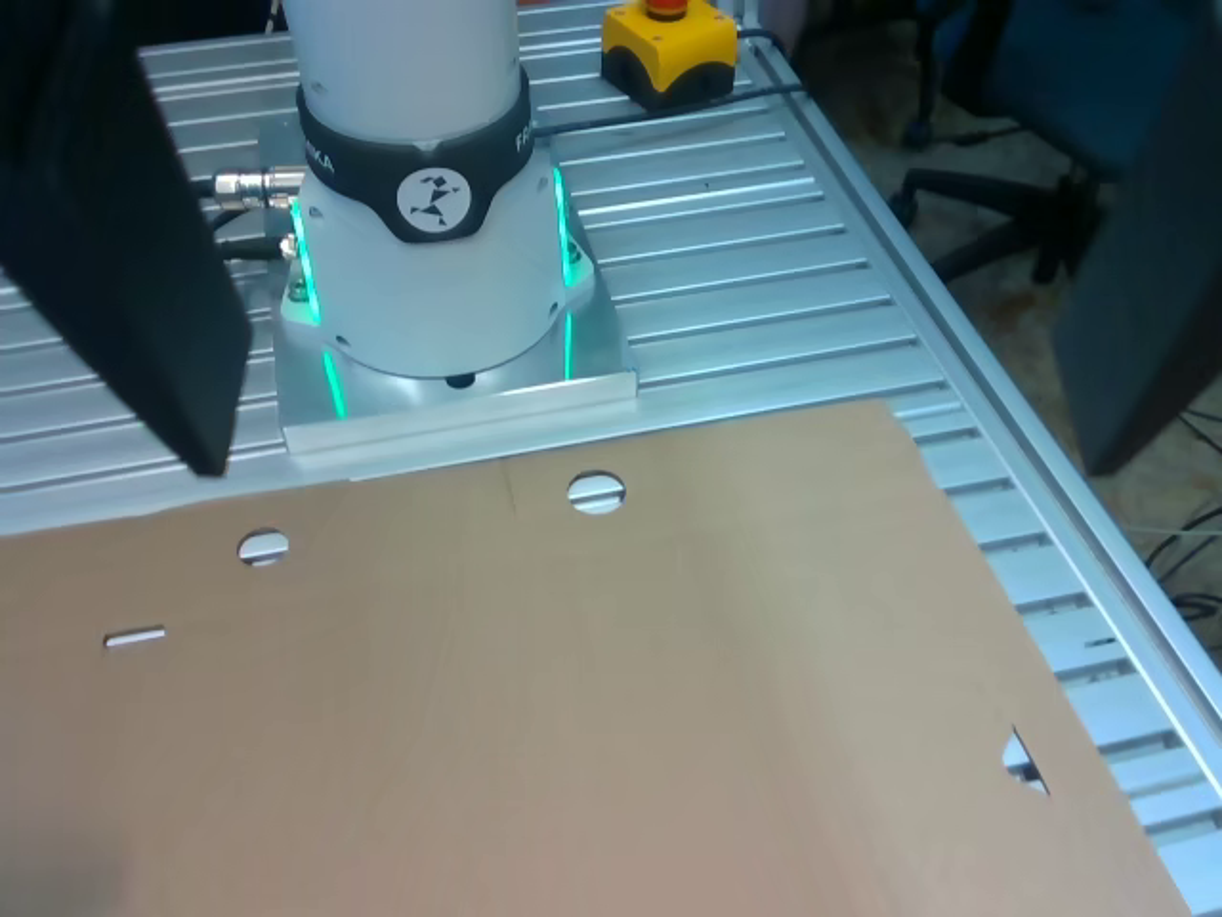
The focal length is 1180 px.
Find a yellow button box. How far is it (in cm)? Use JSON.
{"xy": [669, 39], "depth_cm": 87.4}
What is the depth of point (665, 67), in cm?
88.1
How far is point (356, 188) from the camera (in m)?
0.55
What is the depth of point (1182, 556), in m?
1.63
